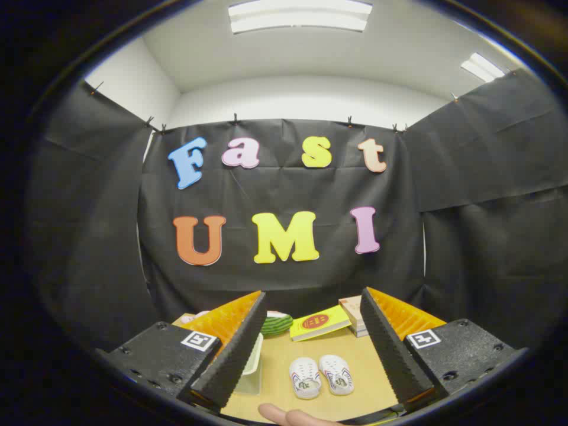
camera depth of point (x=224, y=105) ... 1197 millimetres.
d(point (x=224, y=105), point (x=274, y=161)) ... 788 millimetres.
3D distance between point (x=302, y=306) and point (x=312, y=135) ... 1119 millimetres.
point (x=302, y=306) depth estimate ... 890 millimetres.
